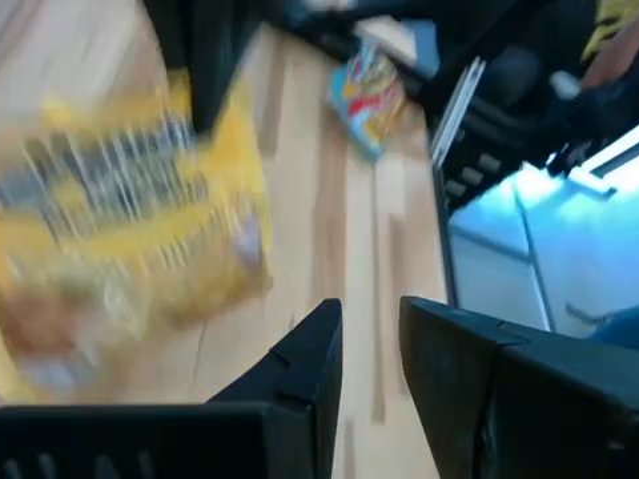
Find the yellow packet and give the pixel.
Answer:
[100,228]

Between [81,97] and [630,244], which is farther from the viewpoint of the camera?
[630,244]

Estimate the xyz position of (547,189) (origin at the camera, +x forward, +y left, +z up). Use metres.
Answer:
(2.554, -1.376, 0.301)

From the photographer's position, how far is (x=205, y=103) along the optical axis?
0.194 metres

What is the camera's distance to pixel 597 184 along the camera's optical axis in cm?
287.6

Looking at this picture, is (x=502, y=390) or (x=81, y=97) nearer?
(x=502, y=390)

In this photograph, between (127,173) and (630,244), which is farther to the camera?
(630,244)

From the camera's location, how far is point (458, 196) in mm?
863

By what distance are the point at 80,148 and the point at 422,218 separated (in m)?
0.447

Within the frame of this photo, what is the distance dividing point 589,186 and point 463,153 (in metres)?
2.597

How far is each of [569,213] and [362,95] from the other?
2.463m

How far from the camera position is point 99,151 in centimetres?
16.7

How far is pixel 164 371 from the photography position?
1.025 ft

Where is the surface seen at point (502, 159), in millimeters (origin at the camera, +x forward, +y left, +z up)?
(771, -331, 146)

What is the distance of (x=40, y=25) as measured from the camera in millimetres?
393

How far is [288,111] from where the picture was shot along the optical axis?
20.21 inches

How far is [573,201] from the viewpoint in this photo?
8.619 feet

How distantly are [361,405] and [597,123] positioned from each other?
0.619m
